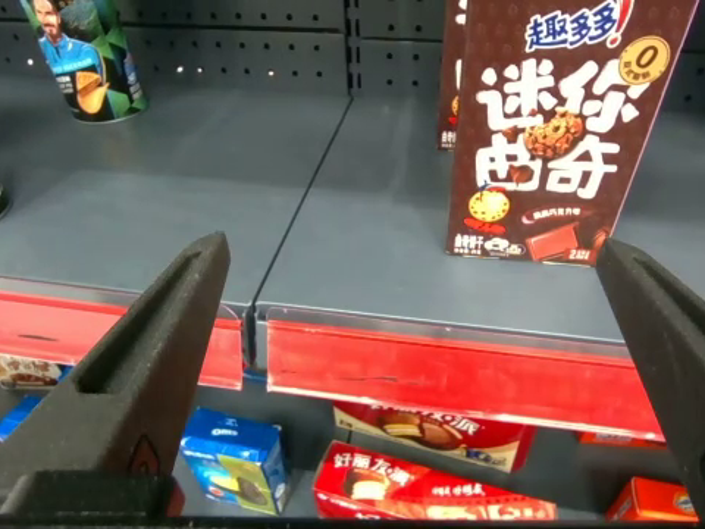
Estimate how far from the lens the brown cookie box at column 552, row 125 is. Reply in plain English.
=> I'd estimate 8.7in.
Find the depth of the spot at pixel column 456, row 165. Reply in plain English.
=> Roughly 9.6in from the viewpoint.
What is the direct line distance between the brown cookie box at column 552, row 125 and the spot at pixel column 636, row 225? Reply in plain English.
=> That's roughly 5.0in.
